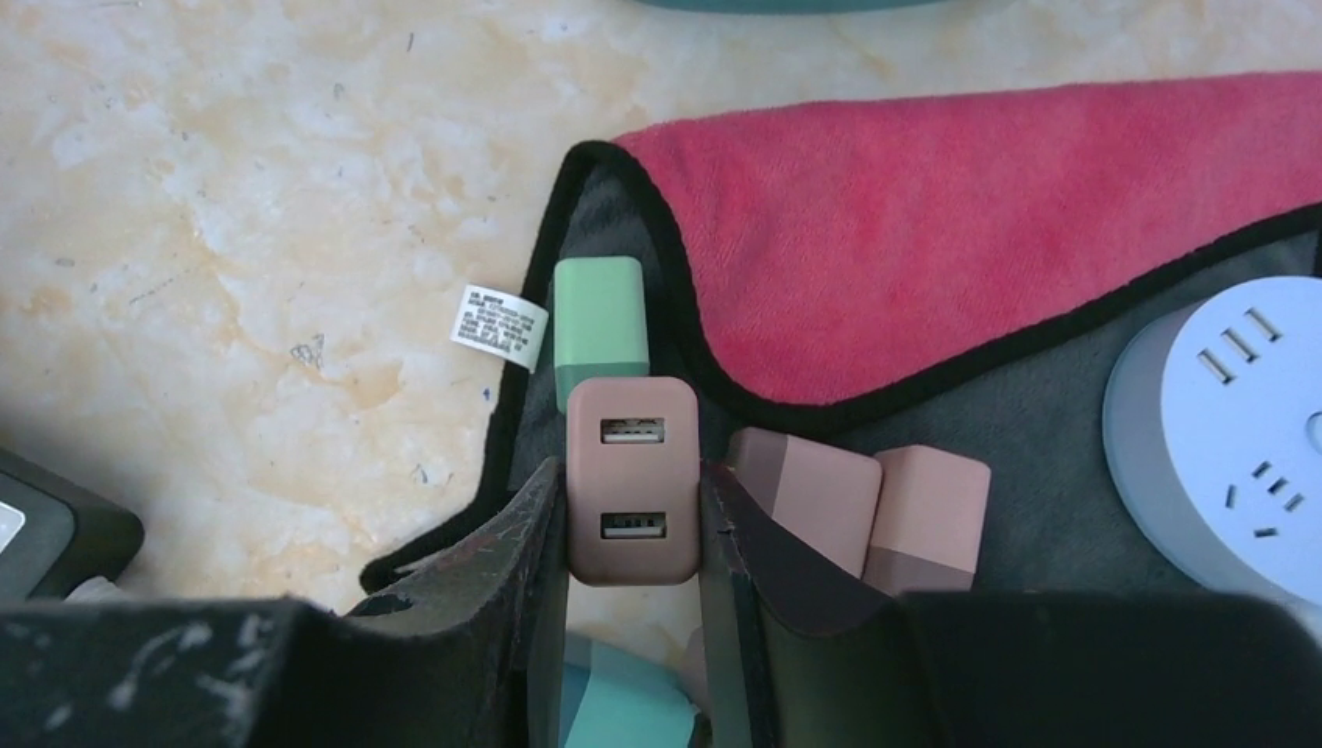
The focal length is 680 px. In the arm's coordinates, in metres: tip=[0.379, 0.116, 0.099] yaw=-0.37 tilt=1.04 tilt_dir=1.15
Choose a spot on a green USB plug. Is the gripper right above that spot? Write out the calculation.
Green USB plug: at (599, 315)
Going straight down, the gripper lands at: (643, 471)
Offset right in the picture ≈ -0.011 m
Offset up in the picture ≈ 0.045 m
Picture right, in the arm's axes = (cos(yaw), sin(yaw)) = (cos(-0.37), sin(-0.37)) = (0.932, -0.362)
Picture up, in the arm's axes = (-sin(yaw), cos(yaw)) = (0.362, 0.932)
Move = offset right · picture right + offset up · picture up = -0.011 · (0.932, -0.362) + 0.045 · (0.362, 0.932) = (0.006, 0.046) m
New position = tip + move = (0.379, 0.116) + (0.006, 0.046) = (0.385, 0.162) m
Distance to move = √(0.006² + 0.046²) = 0.046 m
Lined up (within 0.02 m)? 0.046 ≥ 0.02, so no
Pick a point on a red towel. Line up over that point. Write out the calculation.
Red towel: at (901, 226)
Going straight down, the gripper lands at: (643, 471)
Offset right in the picture ≈ 0.093 m
Offset up in the picture ≈ 0.086 m
Picture right, in the arm's axes = (cos(yaw), sin(yaw)) = (cos(-0.37), sin(-0.37)) = (0.932, -0.362)
Picture up, in the arm's axes = (-sin(yaw), cos(yaw)) = (0.362, 0.932)
Move = offset right · picture right + offset up · picture up = 0.093 · (0.932, -0.362) + 0.086 · (0.362, 0.932) = (0.118, 0.046) m
New position = tip + move = (0.379, 0.116) + (0.118, 0.046) = (0.497, 0.162) m
Distance to move = √(0.118² + 0.046²) = 0.127 m
Lined up to begin with (within 0.02 m)? 0.127 ≥ 0.02, so no
